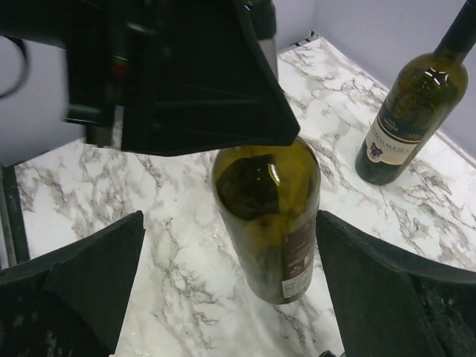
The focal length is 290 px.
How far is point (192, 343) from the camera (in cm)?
38.0
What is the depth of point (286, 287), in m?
0.264
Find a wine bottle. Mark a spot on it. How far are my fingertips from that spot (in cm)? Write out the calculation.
Where the fingertips would meet: pixel (228, 218), depth ≈ 14.9 cm
Wine bottle: pixel (428, 88), depth ≈ 31.8 cm
Ahead = object depth − fingertip depth = 31.8 − 14.9 = 16.9 cm
Right of the fingertips ≈ 21.4 cm
Down from the fingertips ≈ -12.1 cm
Distance = √(ahead² + right² + down²) = √(16.9² + 21.4² + (-12.1)²) = 29.8 cm
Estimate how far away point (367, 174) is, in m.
0.467
